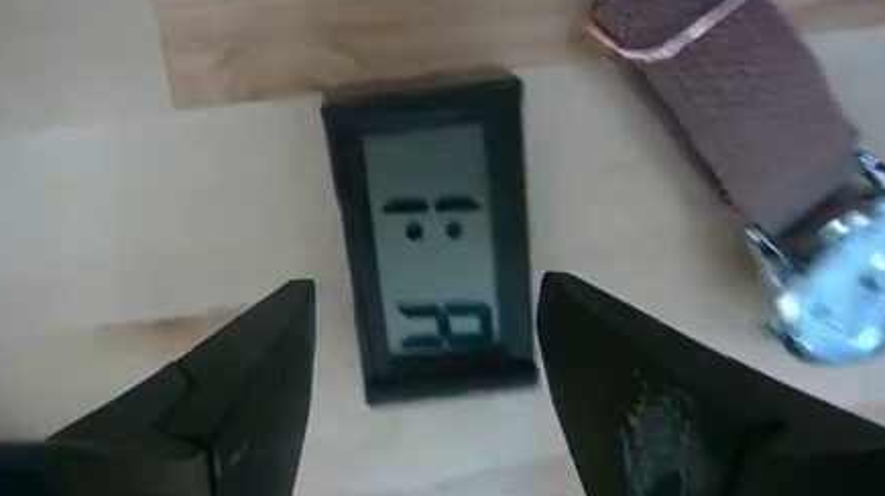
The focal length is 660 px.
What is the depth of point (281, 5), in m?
0.121
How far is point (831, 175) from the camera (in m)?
0.117
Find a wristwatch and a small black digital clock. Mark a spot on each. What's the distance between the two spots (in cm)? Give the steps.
Wristwatch: pixel (804, 179), depth ≈ 11.7 cm
Small black digital clock: pixel (430, 261), depth ≈ 12.4 cm
Difference across the image ≈ 6.8 cm
Depth difference = 12.4 − 11.7 = 0.7 cm
Distance = √(difference across the image² + depth difference²) = √(6.8² + 0.7²) = 6.8 cm
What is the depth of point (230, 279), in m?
0.138
